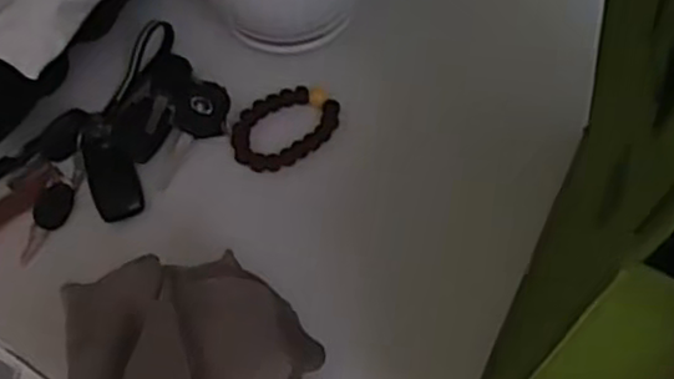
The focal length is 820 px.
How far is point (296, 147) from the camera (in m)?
0.619
